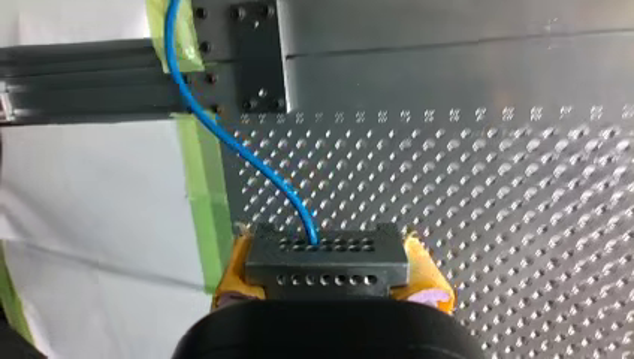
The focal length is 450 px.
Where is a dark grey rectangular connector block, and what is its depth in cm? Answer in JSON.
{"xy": [350, 267], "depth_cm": 10.8}
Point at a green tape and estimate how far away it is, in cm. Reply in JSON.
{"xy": [9, 298], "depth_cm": 72.3}
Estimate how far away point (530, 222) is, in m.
0.371
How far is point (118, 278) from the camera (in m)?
0.599
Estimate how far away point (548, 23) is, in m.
0.324
